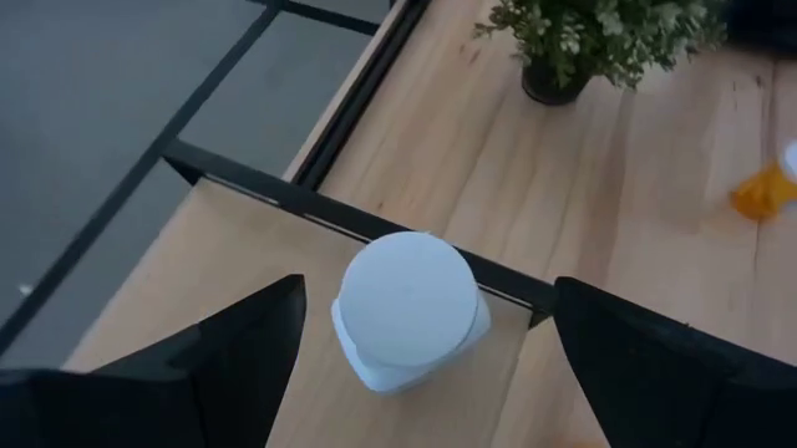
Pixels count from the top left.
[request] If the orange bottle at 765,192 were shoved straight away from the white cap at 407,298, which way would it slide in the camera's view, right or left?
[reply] right
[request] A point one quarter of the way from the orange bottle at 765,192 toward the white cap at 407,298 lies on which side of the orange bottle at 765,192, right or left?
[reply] left
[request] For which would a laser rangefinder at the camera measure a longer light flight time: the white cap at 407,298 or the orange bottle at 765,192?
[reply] the orange bottle
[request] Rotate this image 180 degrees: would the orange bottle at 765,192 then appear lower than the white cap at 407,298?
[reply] yes
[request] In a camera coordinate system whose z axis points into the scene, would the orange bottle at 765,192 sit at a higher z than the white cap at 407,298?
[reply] yes
